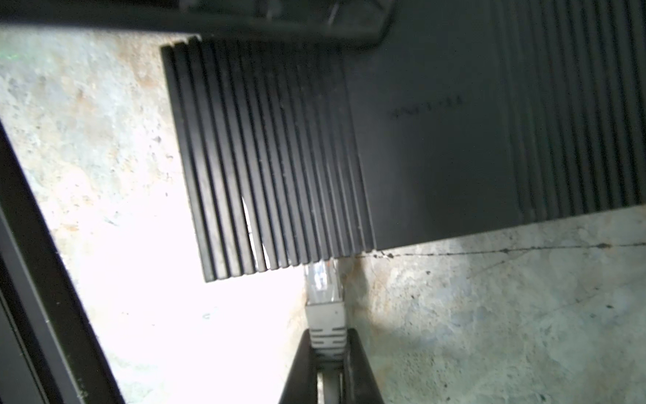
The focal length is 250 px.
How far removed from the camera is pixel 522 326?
0.294 ft

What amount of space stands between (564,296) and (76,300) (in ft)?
0.65

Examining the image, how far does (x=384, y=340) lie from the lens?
0.314 feet

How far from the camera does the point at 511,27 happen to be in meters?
0.06

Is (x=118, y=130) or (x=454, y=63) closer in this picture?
(x=454, y=63)

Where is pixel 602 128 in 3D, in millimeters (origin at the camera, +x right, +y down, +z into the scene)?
(74, -18, 63)

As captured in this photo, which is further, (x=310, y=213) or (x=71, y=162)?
(x=71, y=162)

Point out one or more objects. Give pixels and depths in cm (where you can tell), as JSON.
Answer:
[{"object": "switch", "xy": [424, 137], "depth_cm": 6.8}, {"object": "plug", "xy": [323, 292]}]

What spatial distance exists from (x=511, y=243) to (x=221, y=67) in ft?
0.36

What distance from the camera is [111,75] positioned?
0.340ft

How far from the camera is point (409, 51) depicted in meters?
0.07

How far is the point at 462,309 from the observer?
92 mm

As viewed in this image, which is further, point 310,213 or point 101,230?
point 101,230

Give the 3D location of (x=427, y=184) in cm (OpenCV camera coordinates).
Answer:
(2.9, -0.4, 6.9)

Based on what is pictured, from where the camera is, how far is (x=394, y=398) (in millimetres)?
96

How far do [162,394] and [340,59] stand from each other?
0.14 m

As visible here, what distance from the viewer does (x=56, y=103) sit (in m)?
0.11

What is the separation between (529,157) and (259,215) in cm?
7.4
